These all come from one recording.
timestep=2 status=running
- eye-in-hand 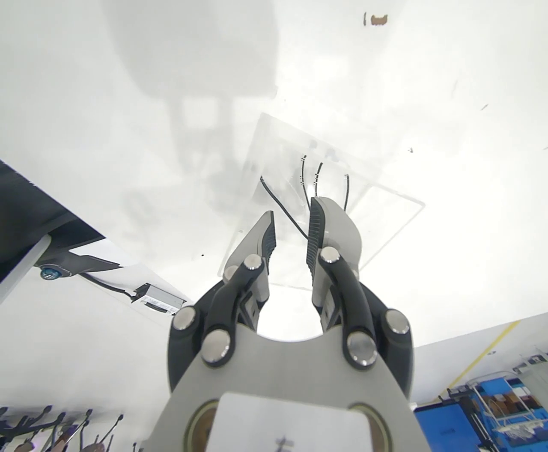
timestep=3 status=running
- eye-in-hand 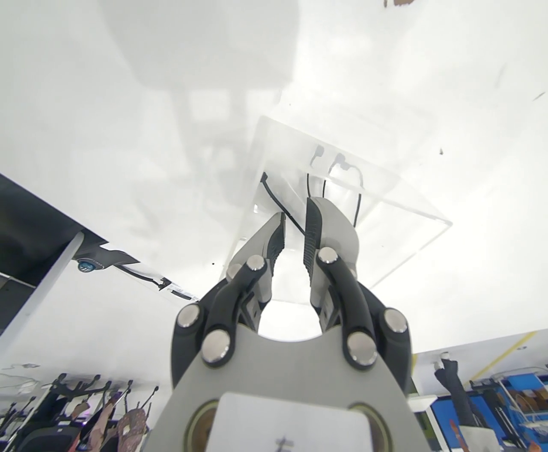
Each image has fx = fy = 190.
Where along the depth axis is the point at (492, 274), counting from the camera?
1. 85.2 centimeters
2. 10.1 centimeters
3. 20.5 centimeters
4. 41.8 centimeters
3. 20.5 centimeters
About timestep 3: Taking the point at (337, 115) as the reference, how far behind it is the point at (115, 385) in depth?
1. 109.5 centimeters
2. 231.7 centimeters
2. 231.7 centimeters
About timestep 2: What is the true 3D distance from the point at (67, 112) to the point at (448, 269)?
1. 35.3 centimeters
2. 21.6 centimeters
1. 35.3 centimeters
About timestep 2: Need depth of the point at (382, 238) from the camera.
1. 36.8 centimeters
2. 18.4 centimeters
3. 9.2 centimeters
2. 18.4 centimeters
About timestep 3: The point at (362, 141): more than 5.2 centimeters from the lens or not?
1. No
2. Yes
2. Yes
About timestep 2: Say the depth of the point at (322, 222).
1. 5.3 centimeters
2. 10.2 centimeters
2. 10.2 centimeters
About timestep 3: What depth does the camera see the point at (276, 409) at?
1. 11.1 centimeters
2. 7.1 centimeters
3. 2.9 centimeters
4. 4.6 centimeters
4. 4.6 centimeters
